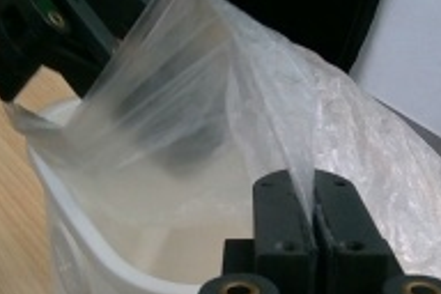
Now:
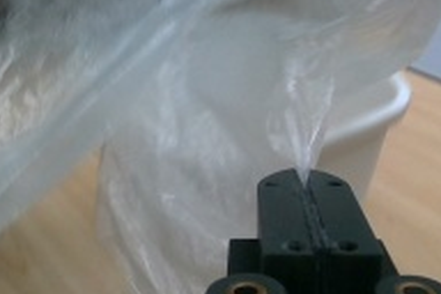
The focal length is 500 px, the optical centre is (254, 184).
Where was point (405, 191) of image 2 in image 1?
hidden
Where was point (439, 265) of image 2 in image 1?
out of view
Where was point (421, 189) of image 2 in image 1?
hidden
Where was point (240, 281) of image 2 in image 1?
on the gripper
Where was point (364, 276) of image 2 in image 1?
on the gripper
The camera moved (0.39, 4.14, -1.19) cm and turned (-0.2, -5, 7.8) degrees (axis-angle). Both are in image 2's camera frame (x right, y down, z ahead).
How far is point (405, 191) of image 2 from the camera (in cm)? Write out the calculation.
In image 1: hidden, so can't triangulate
Depth: about 42.0 cm
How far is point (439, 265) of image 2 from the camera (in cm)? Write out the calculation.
In image 1: out of view, so can't triangulate
Depth: about 35.3 cm
